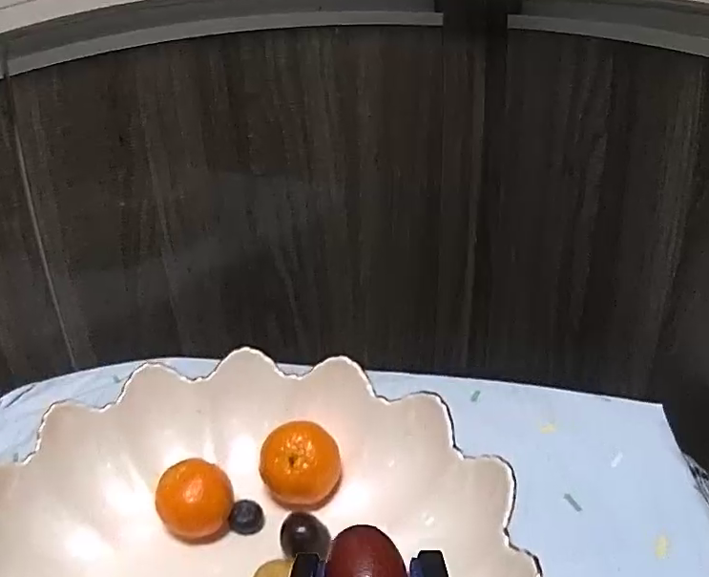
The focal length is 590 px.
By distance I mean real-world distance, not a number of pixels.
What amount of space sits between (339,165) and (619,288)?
0.917ft

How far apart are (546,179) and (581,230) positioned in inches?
2.51

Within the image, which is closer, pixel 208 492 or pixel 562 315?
pixel 208 492

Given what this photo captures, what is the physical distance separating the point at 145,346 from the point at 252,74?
0.896 feet

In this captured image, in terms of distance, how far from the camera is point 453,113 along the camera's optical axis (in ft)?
1.925

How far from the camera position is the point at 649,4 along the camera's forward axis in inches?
14.33

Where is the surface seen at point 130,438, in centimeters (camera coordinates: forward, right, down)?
(33.1, -13.7, 8.6)

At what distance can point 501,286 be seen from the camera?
63.1cm

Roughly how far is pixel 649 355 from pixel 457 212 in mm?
271

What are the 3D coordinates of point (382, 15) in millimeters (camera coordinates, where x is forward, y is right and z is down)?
(516, 24, -261)

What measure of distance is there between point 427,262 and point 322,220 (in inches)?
5.48

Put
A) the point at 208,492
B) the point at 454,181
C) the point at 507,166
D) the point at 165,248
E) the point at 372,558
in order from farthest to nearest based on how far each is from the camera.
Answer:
the point at 454,181 > the point at 507,166 > the point at 165,248 > the point at 208,492 > the point at 372,558

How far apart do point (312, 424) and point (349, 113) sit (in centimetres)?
32.9

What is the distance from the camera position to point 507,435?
383 millimetres

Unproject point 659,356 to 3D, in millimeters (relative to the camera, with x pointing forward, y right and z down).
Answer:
(431, 247, 46)

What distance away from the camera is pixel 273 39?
48.7 centimetres

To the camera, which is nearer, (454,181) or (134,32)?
(134,32)

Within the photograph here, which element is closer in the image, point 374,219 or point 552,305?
point 552,305

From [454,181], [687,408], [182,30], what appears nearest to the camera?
[687,408]

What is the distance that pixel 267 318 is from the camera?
0.592m

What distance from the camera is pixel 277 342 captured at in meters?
0.608

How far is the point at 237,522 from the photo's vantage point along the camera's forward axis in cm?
30.2

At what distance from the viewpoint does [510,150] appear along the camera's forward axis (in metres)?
0.567
